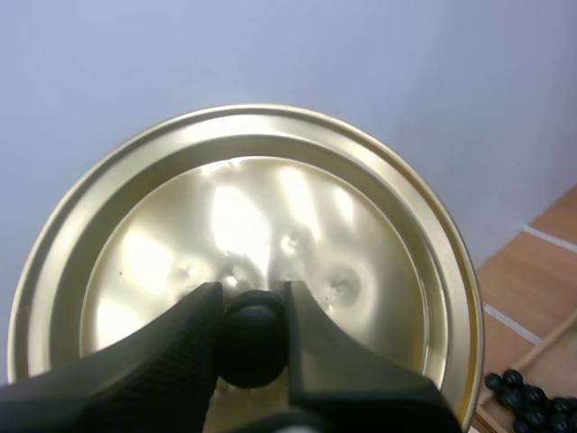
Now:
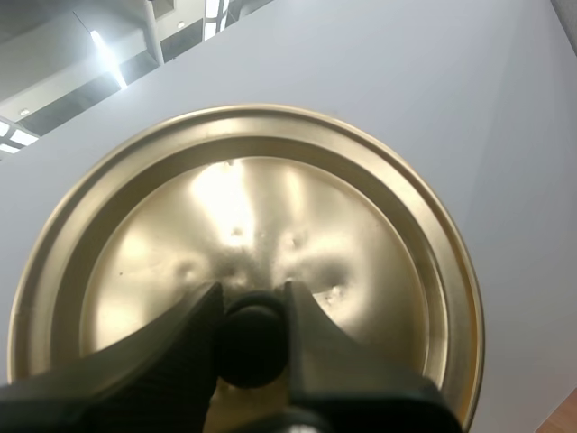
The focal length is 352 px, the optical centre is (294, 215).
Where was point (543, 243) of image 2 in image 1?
[514, 88]
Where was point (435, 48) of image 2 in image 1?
out of view
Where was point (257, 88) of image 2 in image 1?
out of view
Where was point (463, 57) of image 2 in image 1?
out of view
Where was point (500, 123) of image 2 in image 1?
out of view
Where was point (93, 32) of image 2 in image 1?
out of view
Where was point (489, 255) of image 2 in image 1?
[453, 92]
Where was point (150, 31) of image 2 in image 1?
out of view
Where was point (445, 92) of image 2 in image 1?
out of view
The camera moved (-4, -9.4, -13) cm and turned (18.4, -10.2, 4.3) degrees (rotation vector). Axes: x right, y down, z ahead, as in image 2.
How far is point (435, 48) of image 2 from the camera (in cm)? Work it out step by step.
In image 1: out of view, so can't triangulate
Depth: about 50.9 cm
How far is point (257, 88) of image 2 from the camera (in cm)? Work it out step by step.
In image 1: out of view, so can't triangulate
Depth: about 43.8 cm
